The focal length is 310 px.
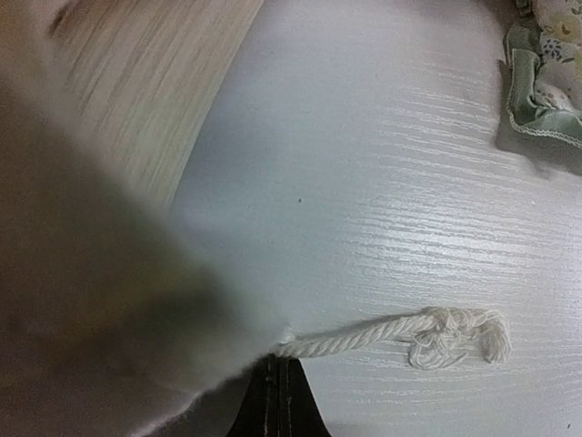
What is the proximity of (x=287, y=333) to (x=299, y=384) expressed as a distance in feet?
0.082

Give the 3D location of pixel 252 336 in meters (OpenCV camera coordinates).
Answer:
(-0.010, 0.042, 0.100)

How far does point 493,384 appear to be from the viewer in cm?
8.7

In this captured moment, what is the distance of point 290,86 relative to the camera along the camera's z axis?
11.5 centimetres

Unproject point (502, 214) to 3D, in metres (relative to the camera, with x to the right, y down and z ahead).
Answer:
(0.084, 0.000, 0.097)

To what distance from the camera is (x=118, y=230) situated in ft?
0.341

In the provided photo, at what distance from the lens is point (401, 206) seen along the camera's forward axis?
10.2cm

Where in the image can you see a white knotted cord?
(409, 332)

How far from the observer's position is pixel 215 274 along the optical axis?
0.344 feet

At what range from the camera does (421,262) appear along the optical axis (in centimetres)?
9.8

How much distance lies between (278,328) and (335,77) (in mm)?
96

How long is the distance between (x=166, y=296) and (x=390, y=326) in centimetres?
7.9

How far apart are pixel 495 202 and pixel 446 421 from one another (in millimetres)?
85

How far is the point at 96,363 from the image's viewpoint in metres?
0.096

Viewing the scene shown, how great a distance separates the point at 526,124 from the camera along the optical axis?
0.281 ft

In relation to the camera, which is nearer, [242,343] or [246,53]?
[242,343]
